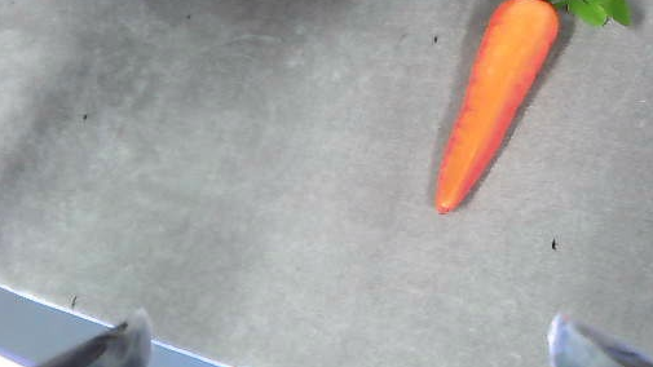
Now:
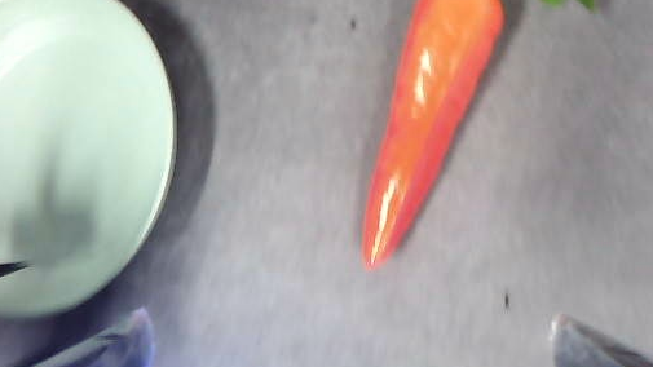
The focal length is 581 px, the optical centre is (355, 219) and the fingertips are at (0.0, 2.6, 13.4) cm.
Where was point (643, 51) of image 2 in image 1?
out of view
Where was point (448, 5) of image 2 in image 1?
[517, 15]
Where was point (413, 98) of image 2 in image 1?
[485, 83]
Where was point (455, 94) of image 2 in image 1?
[519, 81]
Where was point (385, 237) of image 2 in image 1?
[454, 189]
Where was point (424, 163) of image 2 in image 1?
[491, 132]
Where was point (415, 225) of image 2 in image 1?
[479, 185]
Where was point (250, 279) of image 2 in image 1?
[336, 228]
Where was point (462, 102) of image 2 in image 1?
[524, 88]
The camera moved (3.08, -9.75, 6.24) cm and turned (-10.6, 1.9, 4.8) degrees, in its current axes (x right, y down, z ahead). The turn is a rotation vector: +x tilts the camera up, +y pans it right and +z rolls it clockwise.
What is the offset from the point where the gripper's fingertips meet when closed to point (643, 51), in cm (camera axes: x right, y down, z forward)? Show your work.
Same point in image 1: out of view, so can't triangulate
Depth by eye: about 27.4 cm
Right of the camera: about 13.4 cm
Down from the camera: about -7.9 cm
From the fingertips = (right, down, depth) - fingertips = (13.4, -7.9, 27.4) - (0.0, 2.6, 13.4) = (13.4, -10.5, 14.0) cm
Between the fingers? no
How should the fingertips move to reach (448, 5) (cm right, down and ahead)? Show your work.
Same point in image 1: (517, 15)
Lens distortion: small
Corrected for the turn = (517, 15) rotated by (10.6, -1.9, -4.8) degrees = (486, -127)
Shift in y = -127 - 5 = -132 px
Pixels from centre = -127 - 219 = -346 px
Depth = (focal length * move down - pixels from centre * move ahead) / shift = (581 * (-9.75) - (-346) * 6.24) / (-132) = (-5664.75 - (-2159.04)) / (-132) = -3505.71 / (-132) = 26.6 cm
Right of the camera = (x - centre x) * depth / focal length = (448 - 355) * 26.6 / 581 = 4.3 cm
Down from the camera = (y - centre y) * depth / focal length = (5 - 219) * 26.6 / 581 = -9.8 cm
From the fingertips = (right, down, depth) - fingertips = (4.3, -9.8, 26.6) - (0.0, 2.6, 13.4) = (4.3, -12.4, 13.2) cm
Between the fingers? no
